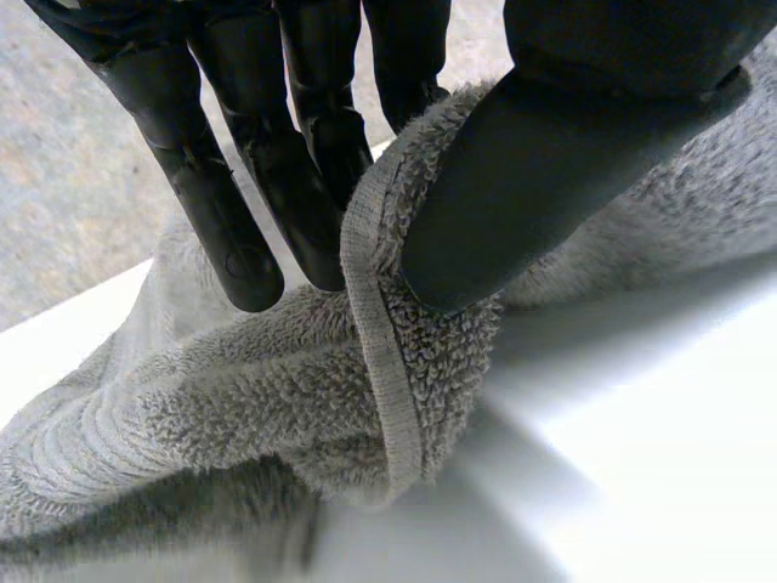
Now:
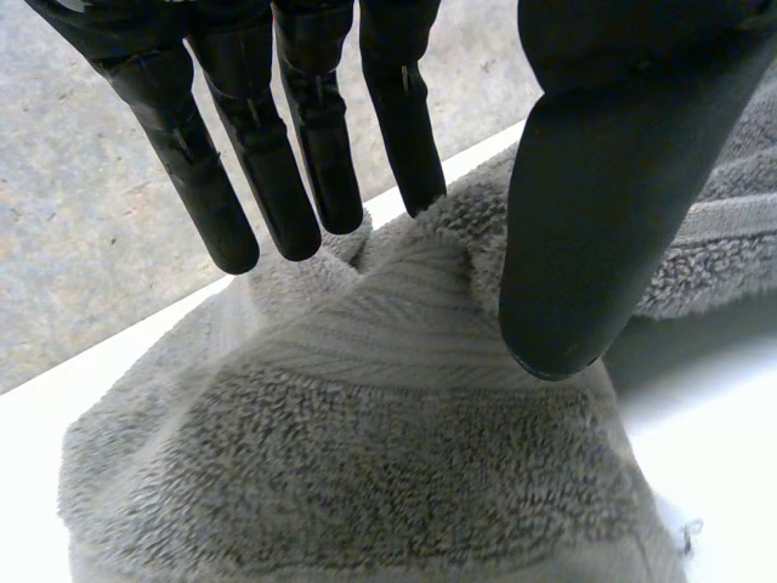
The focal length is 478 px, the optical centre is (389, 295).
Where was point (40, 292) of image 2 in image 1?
[65, 219]
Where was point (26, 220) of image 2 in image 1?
[48, 146]
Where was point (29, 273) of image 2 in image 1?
[53, 200]
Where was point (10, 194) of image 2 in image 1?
[31, 118]
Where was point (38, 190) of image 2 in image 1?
[59, 114]
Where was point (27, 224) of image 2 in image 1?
[49, 150]
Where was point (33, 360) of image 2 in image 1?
[59, 285]
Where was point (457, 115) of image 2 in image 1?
[486, 54]
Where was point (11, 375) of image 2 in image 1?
[39, 300]
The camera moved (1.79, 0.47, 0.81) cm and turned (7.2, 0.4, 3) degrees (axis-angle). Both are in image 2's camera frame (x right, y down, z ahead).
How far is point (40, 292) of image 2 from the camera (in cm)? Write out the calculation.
Match in image 1: (65, 219)
Lens distortion: small
With the camera's turn undone = (65, 219) rotated by (-7.2, -0.4, -3) degrees = (61, 296)
Parallax in x = 61 − 40 = 21 px
Pixels from centre = 61 − 389 = -328 px
Depth = (focal length × move right − pixels from centre × move ahead) / parallax = (478 × 1.79 − (-328) × 0.81) / 21 = (855.62 − (-265.68)) / 21 = 1121.3 / 21 = 53.4 cm
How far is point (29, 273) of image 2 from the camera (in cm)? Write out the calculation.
Match in image 1: (53, 200)
Lens distortion: small
With the camera's turn undone = (53, 200) rotated by (-7.2, -0.4, -3) degrees = (50, 278)
Parallax in x = 50 − 29 = 21 px
Pixels from centre = 50 − 389 = -339 px
Depth = (focal length × move right − pixels from centre × move ahead) / parallax = (478 × 1.79 − (-339) × 0.81) / 21 = (855.62 − (-274.59)) / 21 = 1130.21 / 21 = 53.8 cm
